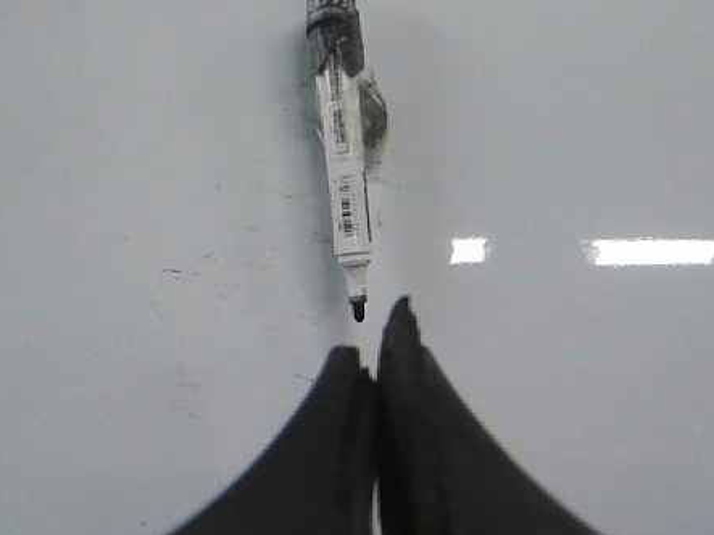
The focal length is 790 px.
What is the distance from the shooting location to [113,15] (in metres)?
0.34

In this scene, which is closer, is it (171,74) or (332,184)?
(332,184)

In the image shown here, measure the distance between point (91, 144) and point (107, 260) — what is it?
50 mm

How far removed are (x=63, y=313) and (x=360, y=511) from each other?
272 millimetres

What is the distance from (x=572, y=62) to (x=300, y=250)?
13.9 centimetres

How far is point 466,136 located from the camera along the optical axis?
0.33 m

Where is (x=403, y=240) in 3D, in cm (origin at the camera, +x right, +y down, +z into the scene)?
(1.9, -1.1, 32.4)

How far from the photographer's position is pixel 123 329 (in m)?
0.33

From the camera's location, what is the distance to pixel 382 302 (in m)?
0.32

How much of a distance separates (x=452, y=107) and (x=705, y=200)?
0.362ft

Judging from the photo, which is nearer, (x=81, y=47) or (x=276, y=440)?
(x=276, y=440)

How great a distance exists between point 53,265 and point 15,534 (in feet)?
0.35

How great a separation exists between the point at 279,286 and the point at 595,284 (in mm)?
129

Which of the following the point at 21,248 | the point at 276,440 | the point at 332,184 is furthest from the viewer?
the point at 21,248

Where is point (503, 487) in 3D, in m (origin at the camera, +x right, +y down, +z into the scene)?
(0.015, 0.022, 0.082)

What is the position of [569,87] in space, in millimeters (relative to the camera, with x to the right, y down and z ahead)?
(89, -75, 325)

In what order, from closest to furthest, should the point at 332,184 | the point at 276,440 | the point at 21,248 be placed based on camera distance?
the point at 276,440 → the point at 332,184 → the point at 21,248

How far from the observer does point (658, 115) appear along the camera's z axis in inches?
12.69

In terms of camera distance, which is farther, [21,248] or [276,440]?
[21,248]

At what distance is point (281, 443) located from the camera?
0.307 ft

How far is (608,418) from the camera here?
31.5cm

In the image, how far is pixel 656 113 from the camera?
1.058ft

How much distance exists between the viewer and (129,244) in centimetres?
33.0
